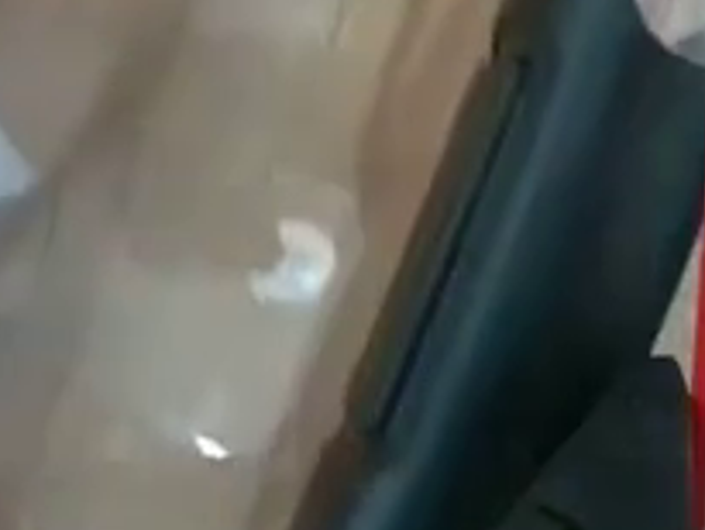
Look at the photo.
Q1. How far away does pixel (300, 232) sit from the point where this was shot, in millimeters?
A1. 208 mm.

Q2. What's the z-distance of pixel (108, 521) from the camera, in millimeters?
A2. 222 mm.

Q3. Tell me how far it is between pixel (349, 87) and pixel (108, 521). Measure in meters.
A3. 0.090 m.

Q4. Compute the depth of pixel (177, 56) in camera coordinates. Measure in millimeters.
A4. 203 mm.

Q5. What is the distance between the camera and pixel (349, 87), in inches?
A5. 7.9 in.

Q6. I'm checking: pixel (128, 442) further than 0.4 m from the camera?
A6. No.

